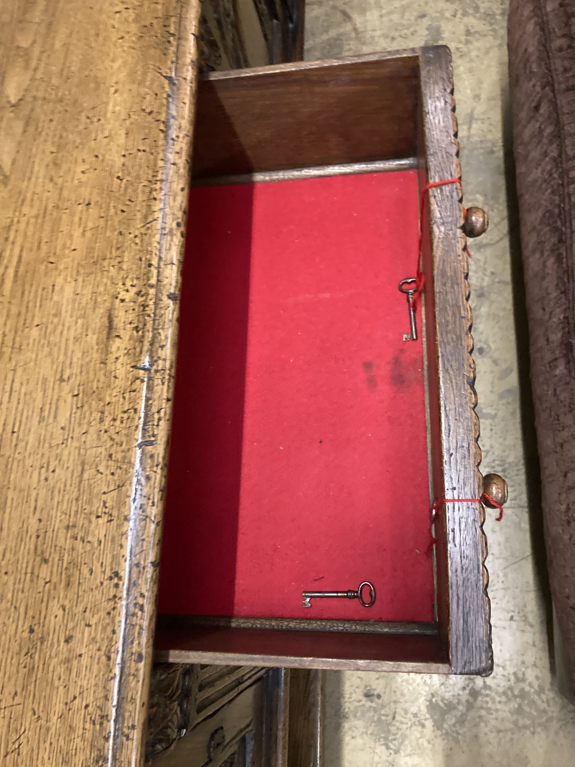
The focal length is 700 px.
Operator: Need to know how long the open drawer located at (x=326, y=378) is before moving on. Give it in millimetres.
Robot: 563 mm
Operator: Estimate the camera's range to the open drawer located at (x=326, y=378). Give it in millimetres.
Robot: 677 mm
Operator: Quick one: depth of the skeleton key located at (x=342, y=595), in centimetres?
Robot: 61.4 cm
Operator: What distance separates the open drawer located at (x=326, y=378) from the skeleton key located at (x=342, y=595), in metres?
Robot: 0.201 m
